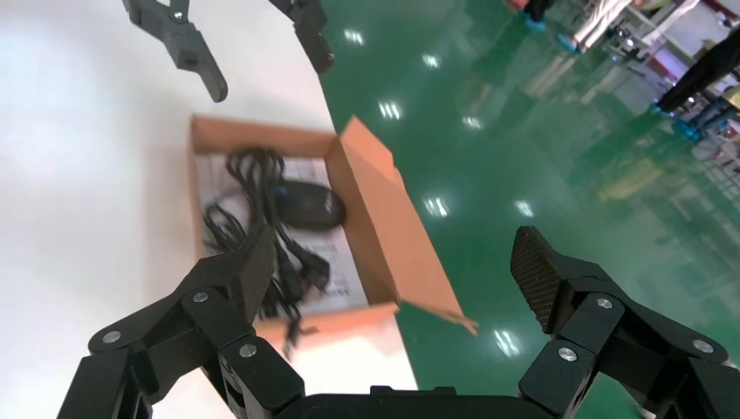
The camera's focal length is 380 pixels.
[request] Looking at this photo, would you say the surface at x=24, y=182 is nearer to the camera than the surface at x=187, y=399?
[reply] Nope
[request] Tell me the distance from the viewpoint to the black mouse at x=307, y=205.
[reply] 42.4 cm
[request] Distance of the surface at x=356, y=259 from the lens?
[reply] 42.8 cm
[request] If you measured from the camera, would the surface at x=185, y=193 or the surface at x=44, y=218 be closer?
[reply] The surface at x=44, y=218
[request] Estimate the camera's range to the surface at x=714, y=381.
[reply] 7.9 cm
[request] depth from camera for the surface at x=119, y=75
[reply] 44.6 cm
